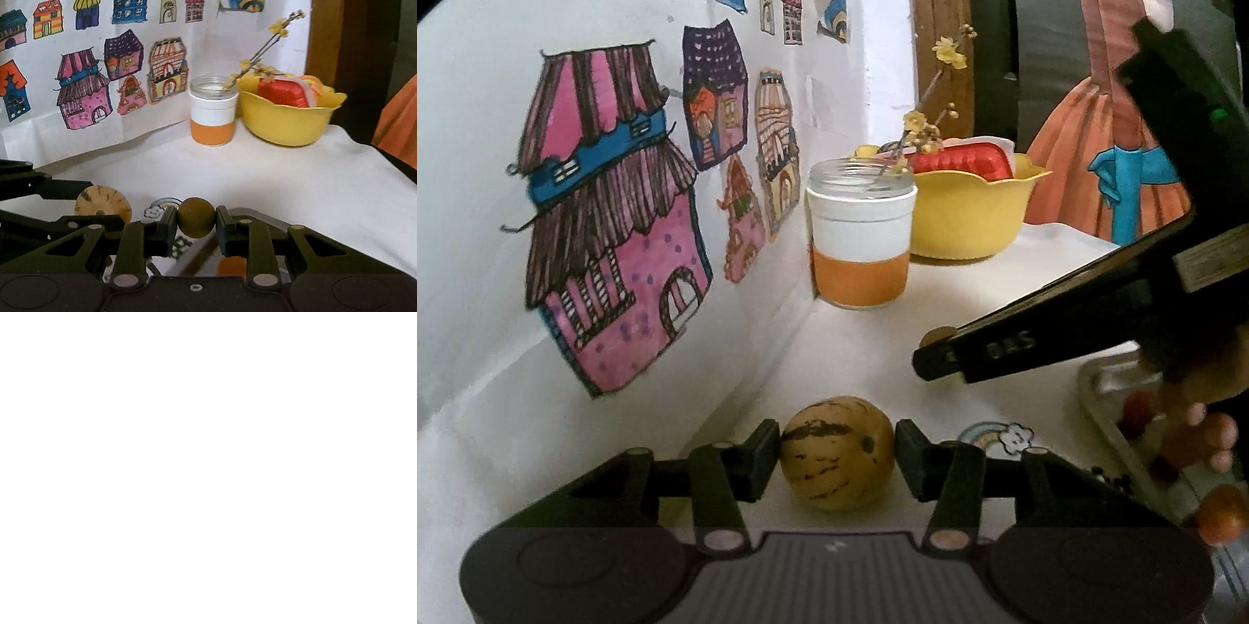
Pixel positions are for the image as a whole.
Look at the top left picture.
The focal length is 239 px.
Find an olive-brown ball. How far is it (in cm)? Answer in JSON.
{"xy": [196, 217], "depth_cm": 13.4}
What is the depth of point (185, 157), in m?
0.395
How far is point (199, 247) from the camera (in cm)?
23.9
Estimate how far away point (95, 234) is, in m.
0.081
